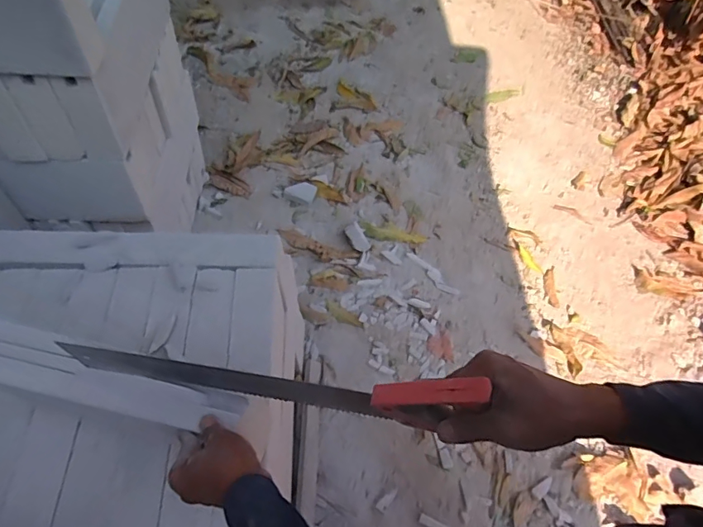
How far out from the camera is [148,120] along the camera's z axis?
1.17 meters

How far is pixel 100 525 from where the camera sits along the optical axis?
0.67 metres

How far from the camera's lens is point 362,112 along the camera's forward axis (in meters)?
2.08

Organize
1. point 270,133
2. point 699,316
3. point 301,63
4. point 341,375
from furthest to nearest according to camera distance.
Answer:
point 301,63
point 270,133
point 699,316
point 341,375

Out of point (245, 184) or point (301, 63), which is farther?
point (301, 63)

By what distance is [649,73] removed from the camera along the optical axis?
2070 mm

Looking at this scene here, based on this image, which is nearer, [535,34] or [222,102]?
[222,102]

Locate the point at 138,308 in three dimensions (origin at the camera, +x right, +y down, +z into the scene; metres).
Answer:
(-0.386, 0.082, 0.860)

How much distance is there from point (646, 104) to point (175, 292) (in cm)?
203.8

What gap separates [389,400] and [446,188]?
4.941 feet

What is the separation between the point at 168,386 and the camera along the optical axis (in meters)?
0.57

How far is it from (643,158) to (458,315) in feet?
3.54

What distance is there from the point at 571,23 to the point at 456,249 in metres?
1.51

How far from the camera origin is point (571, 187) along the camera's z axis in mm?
1868

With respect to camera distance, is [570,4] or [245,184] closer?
[245,184]

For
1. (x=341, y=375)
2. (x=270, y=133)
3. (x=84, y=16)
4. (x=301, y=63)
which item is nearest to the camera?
(x=84, y=16)

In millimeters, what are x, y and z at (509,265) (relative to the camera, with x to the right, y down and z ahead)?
(558, 7, 1678)

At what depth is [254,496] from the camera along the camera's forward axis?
1.401ft

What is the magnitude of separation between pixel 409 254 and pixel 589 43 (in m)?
1.50

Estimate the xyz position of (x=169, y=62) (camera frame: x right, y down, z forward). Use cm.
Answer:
(-50.1, -55.3, 130.2)

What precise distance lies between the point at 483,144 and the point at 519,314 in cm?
80.8

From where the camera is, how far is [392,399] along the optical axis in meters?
0.44

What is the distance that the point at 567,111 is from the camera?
2.07m
